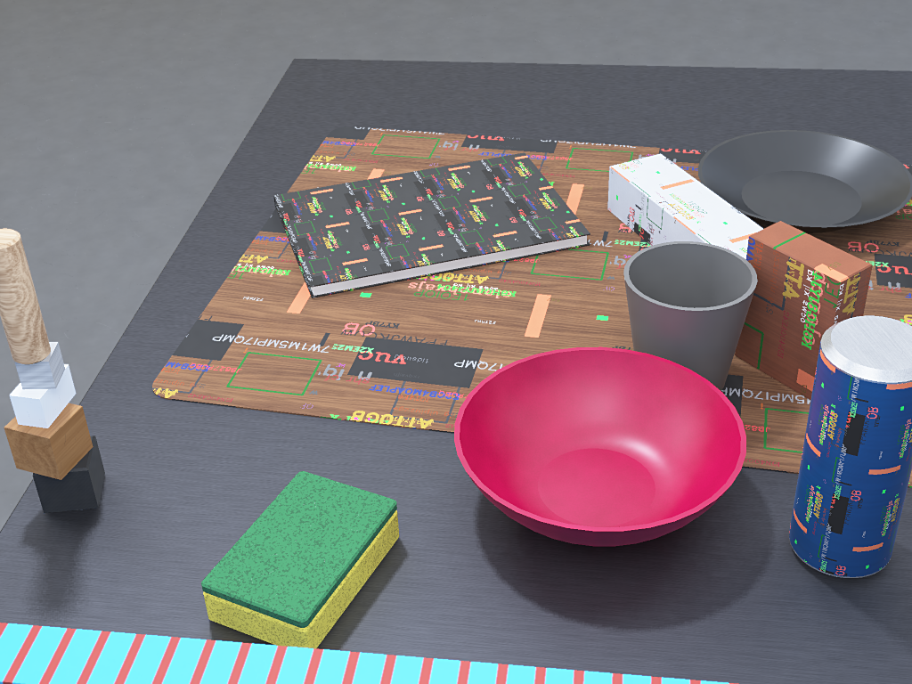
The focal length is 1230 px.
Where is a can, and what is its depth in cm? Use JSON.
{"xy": [855, 449], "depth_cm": 59.0}
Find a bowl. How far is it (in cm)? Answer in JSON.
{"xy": [599, 444], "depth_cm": 72.9}
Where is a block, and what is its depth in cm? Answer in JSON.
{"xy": [42, 402], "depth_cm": 66.1}
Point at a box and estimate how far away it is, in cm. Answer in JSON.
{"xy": [797, 302], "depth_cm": 74.0}
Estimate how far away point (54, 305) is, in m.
2.138
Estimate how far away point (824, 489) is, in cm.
61.4
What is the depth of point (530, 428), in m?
0.729
